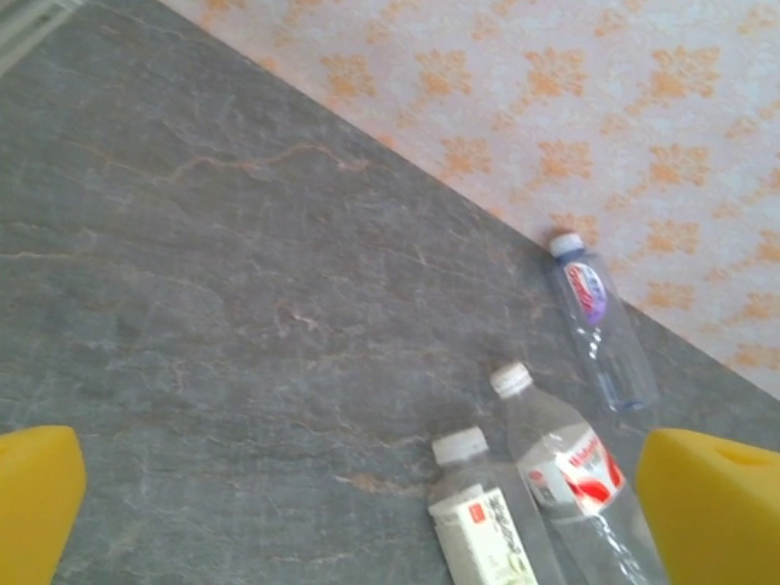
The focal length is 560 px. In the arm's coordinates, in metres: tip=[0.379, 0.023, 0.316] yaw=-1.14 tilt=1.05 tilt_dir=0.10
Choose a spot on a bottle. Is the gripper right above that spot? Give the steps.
Bottle: pixel (490, 528)
Where the gripper would land: (111, 530)
Offset right in the picture ≈ 0.239 m
Offset up in the picture ≈ 0.005 m
Picture right, in the arm's axes = (cos(yaw), sin(yaw)) = (cos(-1.14), sin(-1.14)) = (0.418, -0.909)
Picture up, in the arm's axes = (-sin(yaw), cos(yaw)) = (0.909, 0.418)
Move = offset right × picture right + offset up × picture up = 0.239 × (0.418, -0.909) + 0.005 × (0.909, 0.418) = (0.104, -0.215) m
New position = tip + move = (0.379, 0.023) + (0.104, -0.215) = (0.483, -0.192) m
Distance to move = √(0.104² + (-0.215)²) = 0.239 m
Lined up (within 0.02 m)? 0.239 ≥ 0.02, so no
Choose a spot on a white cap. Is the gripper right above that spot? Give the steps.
White cap: pixel (461, 444)
Where the gripper would land: (111, 530)
Offset right in the picture ≈ 0.227 m
Offset up in the picture ≈ 0.061 m
Picture right, in the arm's axes = (cos(yaw), sin(yaw)) = (cos(-1.14), sin(-1.14)) = (0.418, -0.909)
Picture up, in the arm's axes = (-sin(yaw), cos(yaw)) = (0.909, 0.418)
Move = offset right × picture right + offset up × picture up = 0.227 × (0.418, -0.909) + 0.061 × (0.909, 0.418) = (0.150, -0.181) m
New position = tip + move = (0.379, 0.023) + (0.150, -0.181) = (0.529, -0.158) m
Distance to move = √(0.150² + (-0.181)²) = 0.235 m
Lined up (within 0.02 m)? 0.235 ≥ 0.02, so no
